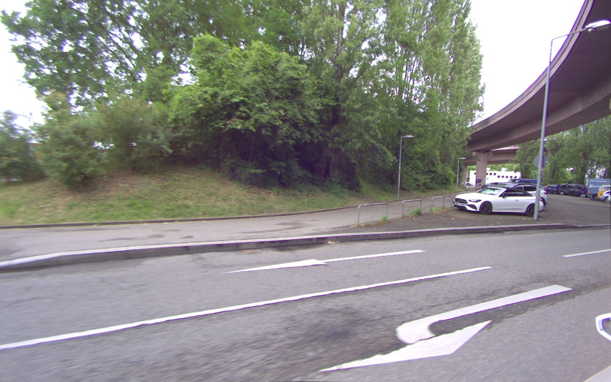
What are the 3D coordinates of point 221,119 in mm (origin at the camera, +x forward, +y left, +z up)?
(11712, 3212, 2647)

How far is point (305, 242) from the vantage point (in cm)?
818

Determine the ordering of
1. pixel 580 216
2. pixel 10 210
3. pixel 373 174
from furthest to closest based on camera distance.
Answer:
pixel 373 174, pixel 580 216, pixel 10 210

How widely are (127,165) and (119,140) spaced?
89cm

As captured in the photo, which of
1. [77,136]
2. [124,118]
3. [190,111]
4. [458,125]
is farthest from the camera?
[458,125]

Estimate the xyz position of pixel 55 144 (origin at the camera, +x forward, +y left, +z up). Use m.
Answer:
(9.17, 7.39, 1.38)

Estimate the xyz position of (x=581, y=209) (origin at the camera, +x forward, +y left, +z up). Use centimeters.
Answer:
(2095, -1827, -102)

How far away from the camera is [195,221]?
904 cm

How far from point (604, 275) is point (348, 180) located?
1447 cm

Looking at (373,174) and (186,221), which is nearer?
(186,221)

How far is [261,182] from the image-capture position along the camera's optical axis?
1407cm

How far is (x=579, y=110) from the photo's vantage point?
1355 inches

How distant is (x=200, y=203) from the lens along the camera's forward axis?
34.6 ft

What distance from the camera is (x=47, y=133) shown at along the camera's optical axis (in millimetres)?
9931

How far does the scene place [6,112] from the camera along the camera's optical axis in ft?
31.3

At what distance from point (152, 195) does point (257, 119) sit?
4.52 meters

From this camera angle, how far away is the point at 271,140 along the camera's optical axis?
12.8m

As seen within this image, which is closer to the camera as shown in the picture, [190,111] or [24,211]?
[24,211]

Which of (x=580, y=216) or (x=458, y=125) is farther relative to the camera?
(x=458, y=125)

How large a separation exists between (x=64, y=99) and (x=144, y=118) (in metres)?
2.34

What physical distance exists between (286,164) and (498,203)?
36.9 feet

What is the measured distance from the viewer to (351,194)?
717 inches

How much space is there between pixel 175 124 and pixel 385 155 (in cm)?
1175
